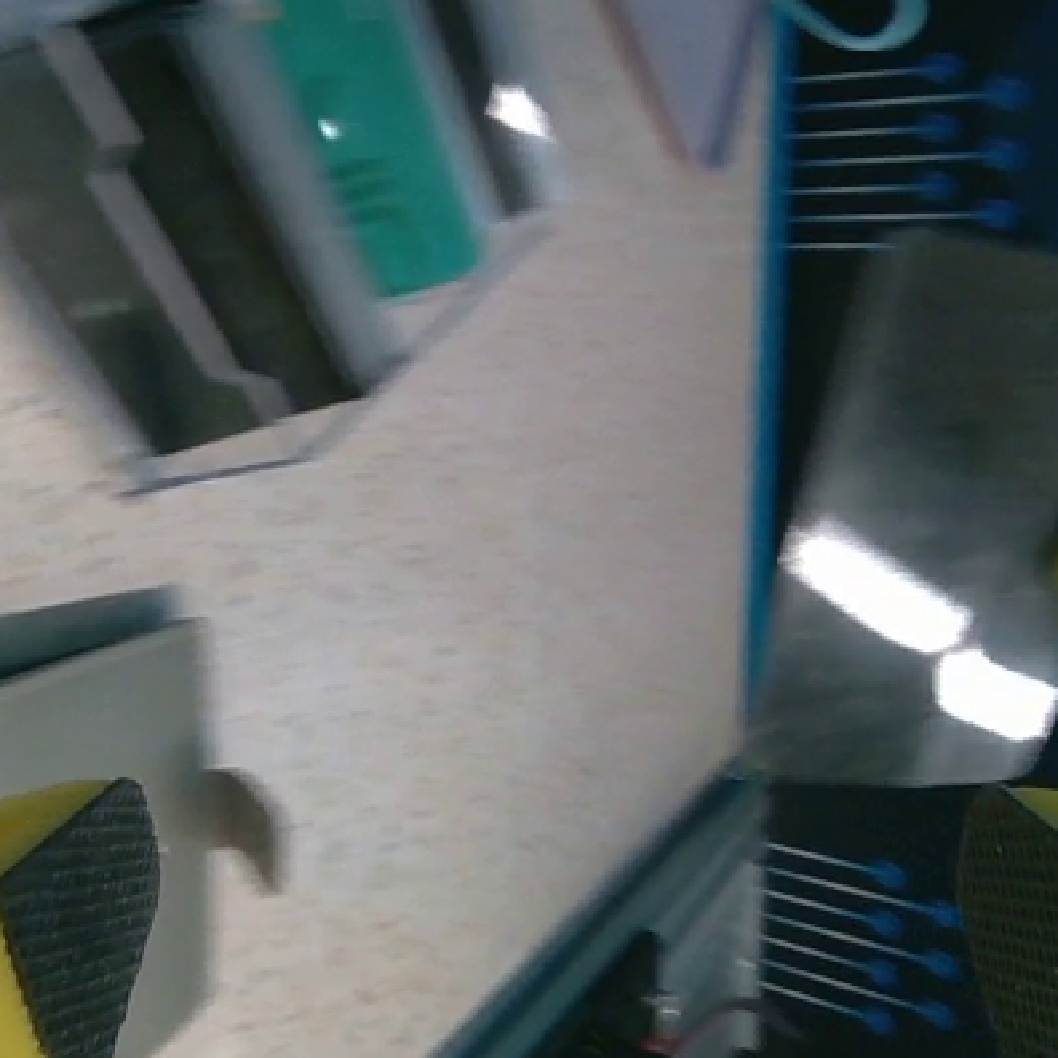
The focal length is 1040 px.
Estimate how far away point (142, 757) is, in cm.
23.9
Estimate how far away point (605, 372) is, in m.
0.47
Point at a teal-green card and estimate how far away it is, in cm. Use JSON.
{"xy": [356, 97], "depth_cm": 22.6}
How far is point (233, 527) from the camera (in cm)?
27.8
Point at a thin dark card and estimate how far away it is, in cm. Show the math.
Position in the image: (957, 458)
Opposite edges: (888, 785), (1046, 252)
Span in pixels = sqrt((1046 - 888)^2 + (785 - 252)^2) = 556 px
Actual span ≈ 8.2 cm
Depth = focal length * actual span / span in pixels = 1040 * 8.2 / 556 = 15.3 cm
